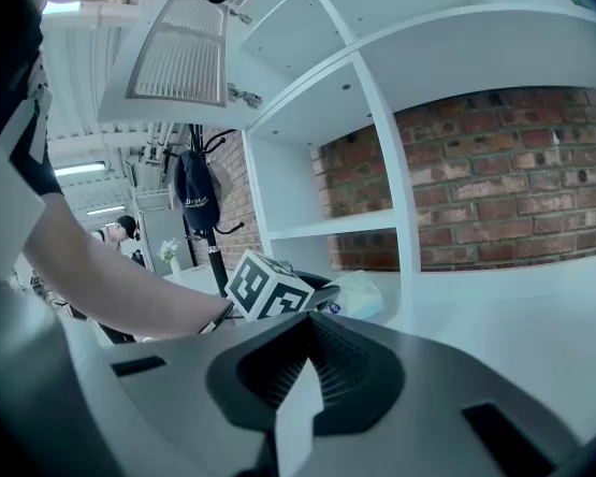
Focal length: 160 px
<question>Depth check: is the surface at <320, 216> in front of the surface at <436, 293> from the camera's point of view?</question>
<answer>nope</answer>
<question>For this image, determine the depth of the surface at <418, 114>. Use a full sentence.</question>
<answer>Seen from the camera, the surface at <418, 114> lies at a depth of 12.4in.</answer>
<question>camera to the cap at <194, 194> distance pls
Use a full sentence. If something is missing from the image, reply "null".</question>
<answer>From the viewpoint of this photo, the cap at <194, 194> is 19.5in away.</answer>
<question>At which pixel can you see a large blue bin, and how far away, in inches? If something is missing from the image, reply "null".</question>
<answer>null</answer>
